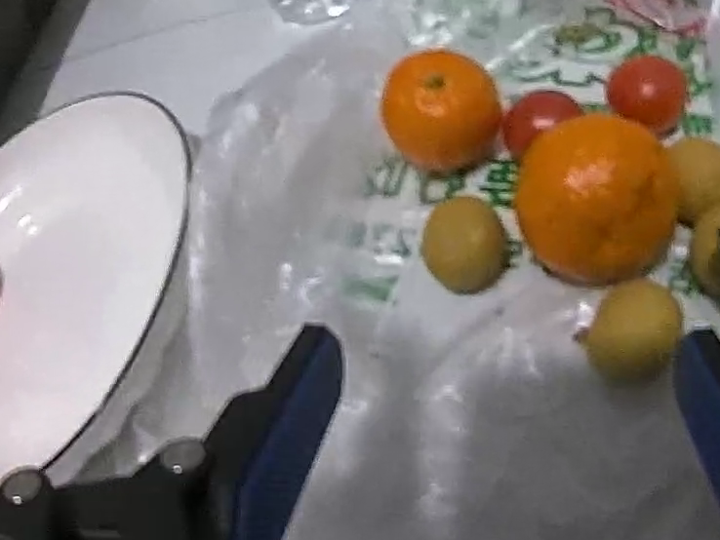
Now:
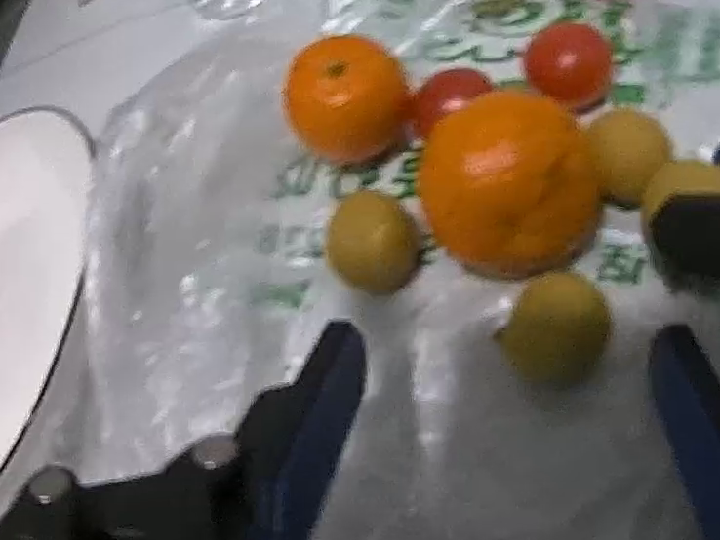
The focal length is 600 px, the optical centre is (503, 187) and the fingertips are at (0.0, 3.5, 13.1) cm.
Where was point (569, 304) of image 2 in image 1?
[646, 310]
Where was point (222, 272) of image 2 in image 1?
[315, 262]
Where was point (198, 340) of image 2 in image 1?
[292, 324]
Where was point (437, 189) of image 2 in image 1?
[535, 198]
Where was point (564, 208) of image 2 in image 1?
[650, 222]
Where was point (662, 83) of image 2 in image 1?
out of view
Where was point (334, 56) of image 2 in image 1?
[434, 69]
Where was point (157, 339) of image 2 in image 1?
[251, 321]
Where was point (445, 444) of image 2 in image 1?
[524, 432]
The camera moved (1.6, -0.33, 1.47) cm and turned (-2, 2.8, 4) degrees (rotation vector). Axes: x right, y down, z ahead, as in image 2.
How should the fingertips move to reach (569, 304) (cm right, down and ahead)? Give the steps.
Same point in image 1: (646, 310)
Lens distortion: too large to triangulate
Depth by eye ≈ 12.7 cm
Right of the camera = (x - centre x) · depth / focal length = (569 - 503) · 12.7 / 600 = 1.4 cm
Down from the camera = (y - centre y) · depth / focal length = (304 - 187) · 12.7 / 600 = 2.5 cm
From the fingertips = (right, down, depth) - fingertips = (1.4, 2.5, 12.7) - (0.0, 3.5, 13.1) = (1.4, -1.0, -0.4) cm
Between the fingers? maybe
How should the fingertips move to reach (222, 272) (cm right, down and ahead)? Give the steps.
Same point in image 1: (315, 262)
Lens distortion: too large to triangulate
Depth by eye ≈ 15.6 cm
Right of the camera ≈ -8.0 cm
Down from the camera ≈ 2.4 cm
From the fingertips = (right, down, depth) - fingertips = (-8.0, 2.4, 15.6) - (0.0, 3.5, 13.1) = (-8.0, -1.1, 2.5) cm
Between the fingers? no
